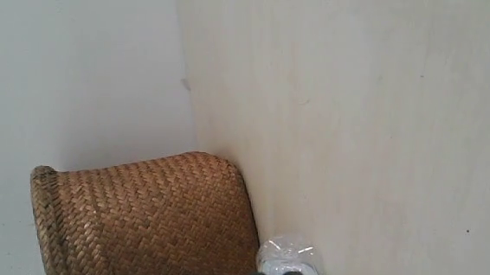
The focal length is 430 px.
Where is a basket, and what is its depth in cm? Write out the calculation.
Pixel: (146, 242)
Endpoints: (44, 268), (254, 219)
Size in the image = sqrt((254 - 44)**2 + (268 - 219)**2) = 216 px
True size ~ 23.9 cm
Distance = focal length * true size / size in the image = 430 * 23.9 / 216 = 47.6 cm
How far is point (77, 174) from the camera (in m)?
0.534
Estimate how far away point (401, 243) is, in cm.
27.8
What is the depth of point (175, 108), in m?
0.666
